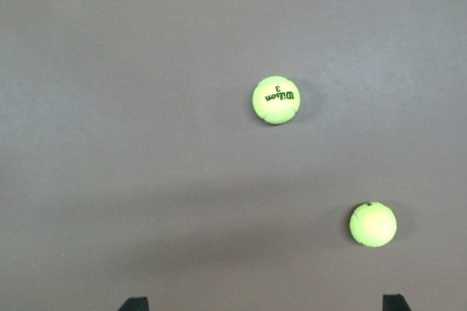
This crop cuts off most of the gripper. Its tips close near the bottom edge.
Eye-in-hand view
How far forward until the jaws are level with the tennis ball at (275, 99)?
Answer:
About 15.6 in.
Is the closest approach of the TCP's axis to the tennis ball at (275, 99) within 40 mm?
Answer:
nope
